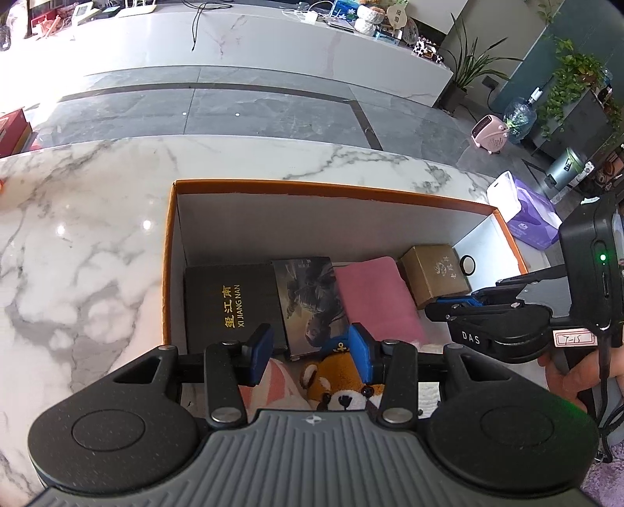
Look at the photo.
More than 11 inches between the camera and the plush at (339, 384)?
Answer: Nope.
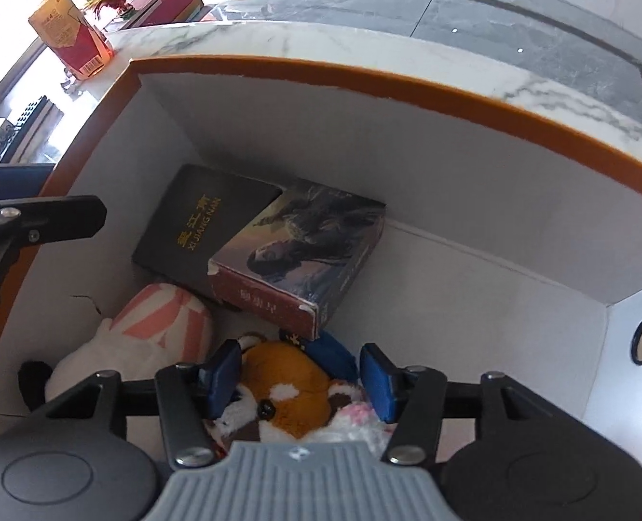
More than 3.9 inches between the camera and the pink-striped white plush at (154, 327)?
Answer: Yep.
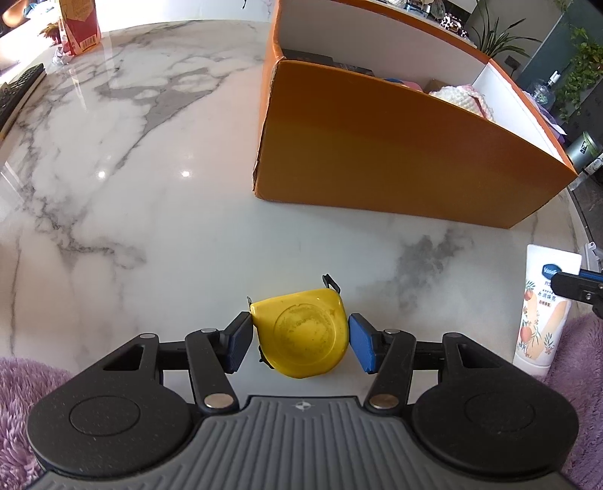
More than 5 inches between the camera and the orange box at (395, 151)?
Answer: Yep.
